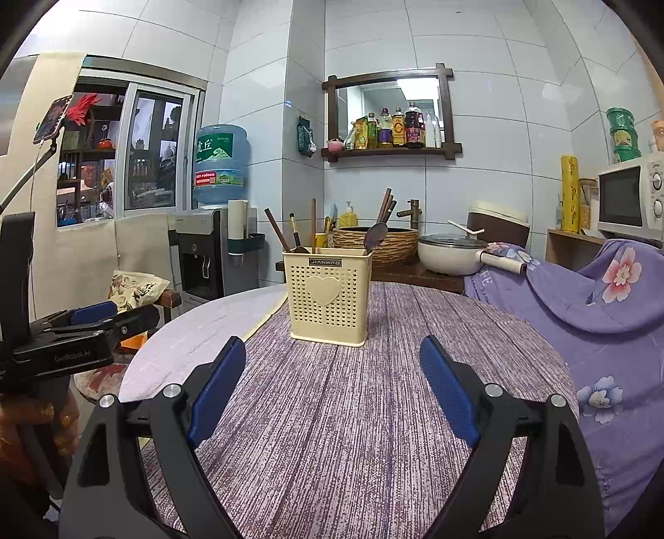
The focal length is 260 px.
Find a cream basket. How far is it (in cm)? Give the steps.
Pixel: (328, 281)
Edge pixels: (288, 295), (368, 298)
Apparent span = sqrt((368 - 288)^2 + (298 - 295)^2) = 80 px
Real span ≈ 13.3 cm
Depth = focal length * real span / apparent span = 260 * 13.3 / 80 = 43.2 cm
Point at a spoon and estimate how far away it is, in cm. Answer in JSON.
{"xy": [374, 236], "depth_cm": 42.1}
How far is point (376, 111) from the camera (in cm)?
124.5
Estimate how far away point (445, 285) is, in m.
0.83
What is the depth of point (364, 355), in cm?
38.6
